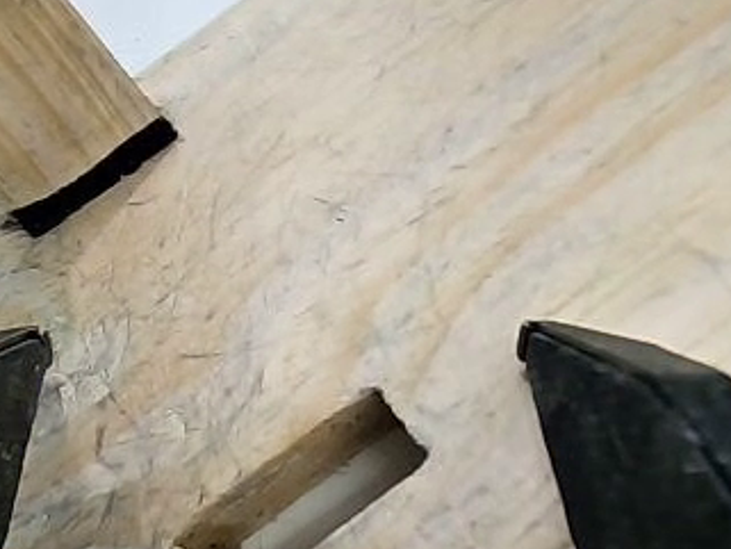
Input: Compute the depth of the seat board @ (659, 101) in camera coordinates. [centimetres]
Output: I'd say 11.8 centimetres.
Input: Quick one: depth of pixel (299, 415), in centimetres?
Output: It's roughly 9.9 centimetres from the lens.
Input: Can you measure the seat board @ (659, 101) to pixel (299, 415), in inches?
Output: That's roughly 3.0 inches.
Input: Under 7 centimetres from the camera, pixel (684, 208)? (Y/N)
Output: N
